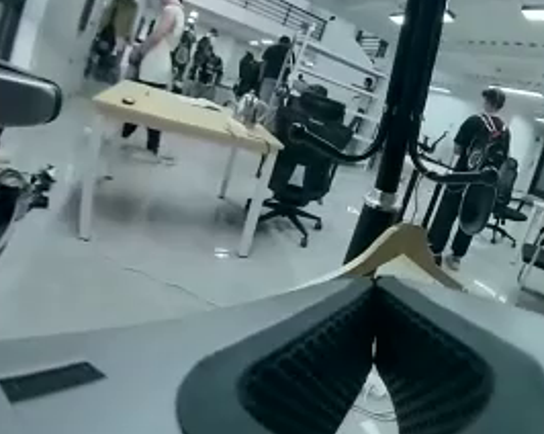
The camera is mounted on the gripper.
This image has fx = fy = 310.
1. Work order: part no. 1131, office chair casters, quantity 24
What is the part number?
Part no. 1131
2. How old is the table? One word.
Unknown
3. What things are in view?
Table, office chairs, black stand with hooks, hanger, shelves, people
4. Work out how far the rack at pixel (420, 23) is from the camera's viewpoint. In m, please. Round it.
0.3 meters from the camera.
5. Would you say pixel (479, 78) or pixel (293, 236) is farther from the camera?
Pixel (479, 78) sits farther back.
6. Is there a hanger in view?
Yes, a wooden hanger is in view.
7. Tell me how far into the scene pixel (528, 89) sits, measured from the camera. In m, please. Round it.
The camera is 3.2 meters from pixel (528, 89).
